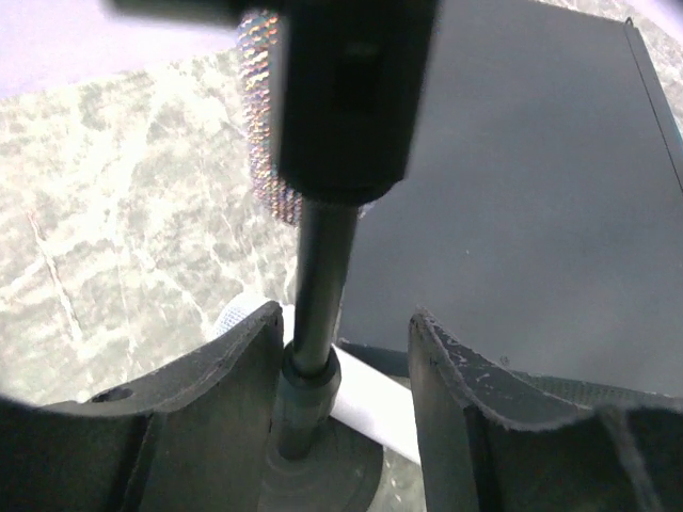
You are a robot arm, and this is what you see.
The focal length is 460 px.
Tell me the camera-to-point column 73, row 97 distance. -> Point column 73, row 97 sits about 0.390 metres away.
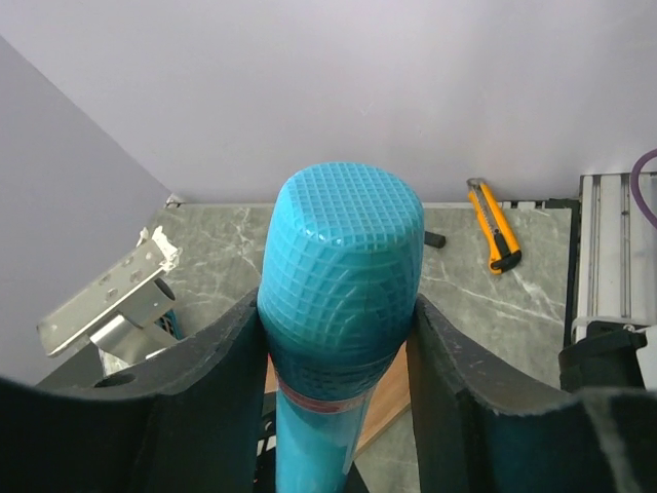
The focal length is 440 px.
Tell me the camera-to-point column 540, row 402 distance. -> Point column 540, row 402 sits about 0.063 metres away.
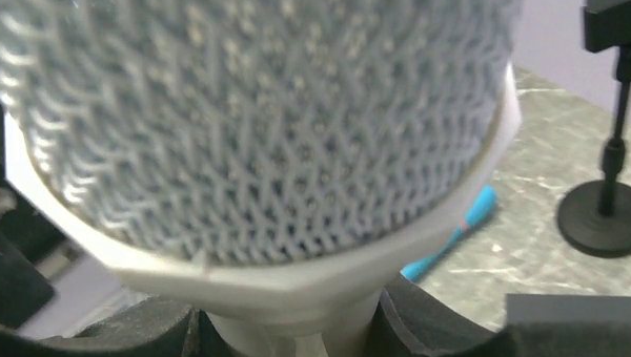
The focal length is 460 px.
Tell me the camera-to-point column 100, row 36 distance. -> Point column 100, row 36 sits about 0.045 metres away.
